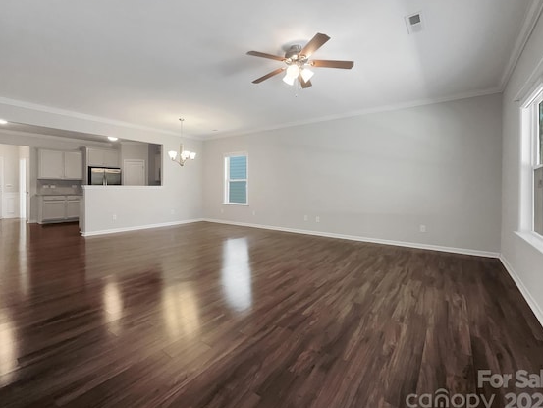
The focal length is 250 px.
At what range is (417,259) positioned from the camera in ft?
13.3

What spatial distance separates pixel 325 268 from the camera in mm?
3566

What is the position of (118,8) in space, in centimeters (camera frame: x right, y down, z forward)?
(-135, -173, 207)

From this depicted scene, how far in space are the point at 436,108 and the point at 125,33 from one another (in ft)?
16.0

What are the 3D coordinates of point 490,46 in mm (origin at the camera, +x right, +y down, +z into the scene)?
(2451, -1771, 2771)

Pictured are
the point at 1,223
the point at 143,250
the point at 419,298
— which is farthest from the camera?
the point at 1,223

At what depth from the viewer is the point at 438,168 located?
14.6ft

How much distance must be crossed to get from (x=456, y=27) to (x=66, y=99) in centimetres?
586

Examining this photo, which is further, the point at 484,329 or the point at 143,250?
the point at 143,250

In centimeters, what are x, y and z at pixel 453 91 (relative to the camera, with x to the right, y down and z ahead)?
(299, -186, 410)

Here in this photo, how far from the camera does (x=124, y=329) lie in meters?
2.02

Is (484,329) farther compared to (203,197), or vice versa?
(203,197)

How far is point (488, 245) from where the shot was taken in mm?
4173

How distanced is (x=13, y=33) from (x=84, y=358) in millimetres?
3195

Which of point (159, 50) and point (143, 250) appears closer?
point (159, 50)

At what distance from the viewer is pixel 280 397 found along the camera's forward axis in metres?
1.41

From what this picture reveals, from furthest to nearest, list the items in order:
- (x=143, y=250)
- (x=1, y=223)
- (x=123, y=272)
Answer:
(x=1, y=223)
(x=143, y=250)
(x=123, y=272)

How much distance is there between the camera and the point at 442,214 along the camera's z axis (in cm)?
450

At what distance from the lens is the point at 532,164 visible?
9.47 feet

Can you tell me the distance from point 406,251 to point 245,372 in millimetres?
3879

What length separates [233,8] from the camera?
6.87ft

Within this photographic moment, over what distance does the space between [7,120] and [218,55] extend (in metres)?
4.44

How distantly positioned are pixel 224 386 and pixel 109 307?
1.57 m
